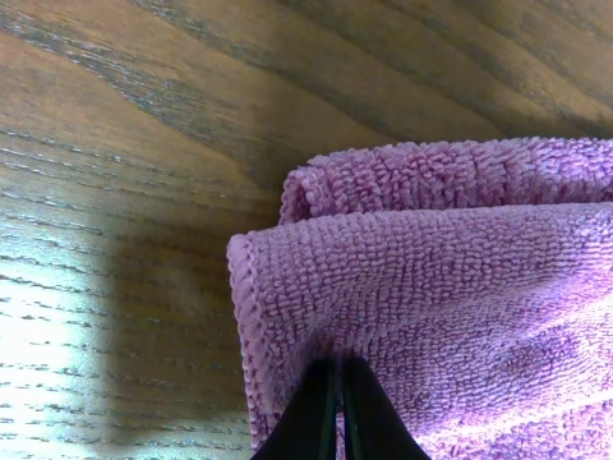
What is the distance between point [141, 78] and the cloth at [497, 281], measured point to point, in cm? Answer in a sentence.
A straight line from point [141, 78] to the cloth at [497, 281] would be 8.4 centimeters long.
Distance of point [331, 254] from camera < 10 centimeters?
Yes
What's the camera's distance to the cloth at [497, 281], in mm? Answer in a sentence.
In camera coordinates, the cloth at [497, 281] has a depth of 88 millimeters.
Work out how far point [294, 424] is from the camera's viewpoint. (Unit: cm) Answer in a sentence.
In this image, the depth of point [294, 424] is roughly 6.4 centimeters.
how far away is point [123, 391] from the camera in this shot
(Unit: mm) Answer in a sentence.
The estimated depth of point [123, 391] from the camera is 89 millimeters.
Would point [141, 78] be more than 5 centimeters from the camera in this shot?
Yes
